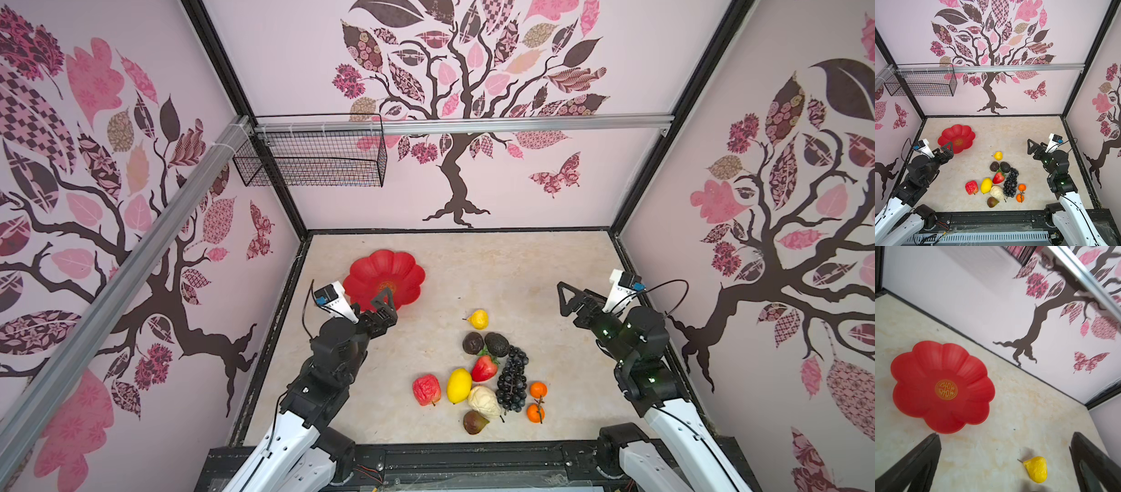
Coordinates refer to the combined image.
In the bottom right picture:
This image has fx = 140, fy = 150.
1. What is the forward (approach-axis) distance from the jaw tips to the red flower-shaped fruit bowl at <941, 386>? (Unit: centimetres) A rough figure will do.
~25 centimetres
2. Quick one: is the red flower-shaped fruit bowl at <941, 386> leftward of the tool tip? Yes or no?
Yes
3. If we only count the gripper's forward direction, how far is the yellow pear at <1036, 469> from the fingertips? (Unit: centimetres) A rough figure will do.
~14 centimetres
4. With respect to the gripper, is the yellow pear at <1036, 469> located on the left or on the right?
Right
